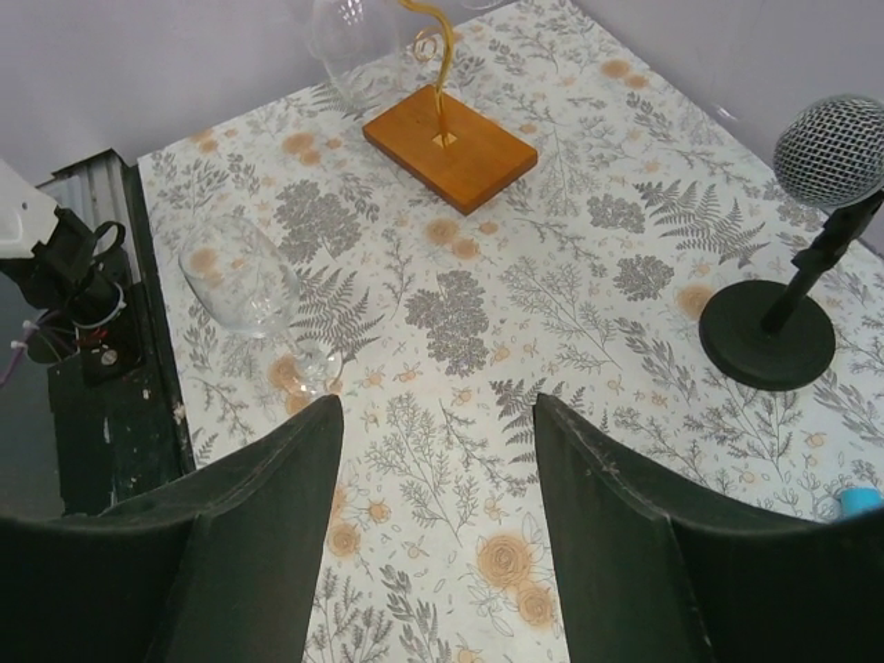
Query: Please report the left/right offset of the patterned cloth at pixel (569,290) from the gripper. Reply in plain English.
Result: Compared with the fingertips, the patterned cloth sits off to the side by 134 mm right.
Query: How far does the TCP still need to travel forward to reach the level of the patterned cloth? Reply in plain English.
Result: The remaining forward travel before the fingers are even with the patterned cloth is 325 mm.
